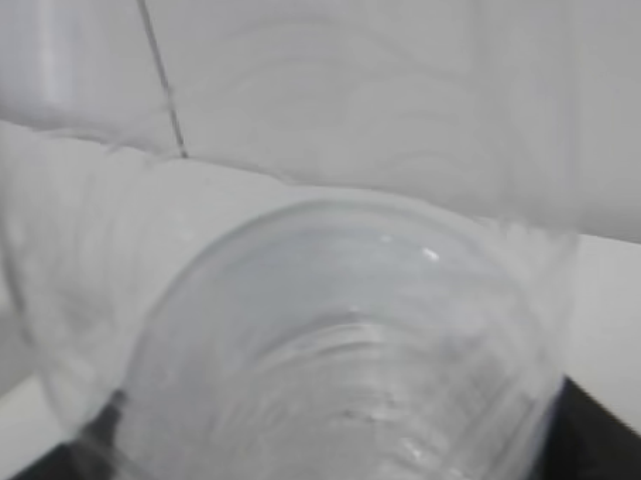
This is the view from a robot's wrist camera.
1. How much more distant from the viewpoint is the point at column 21, row 304 than the point at column 588, row 263, in millimetres? Just the number.
57
2. Which object, the point at column 596, row 246 or the point at column 562, row 355, has more distance to the camera?
point at column 596, row 246
3. Say the depth of the point at column 503, row 137. Report lengths in millimetres. Just the number.
358
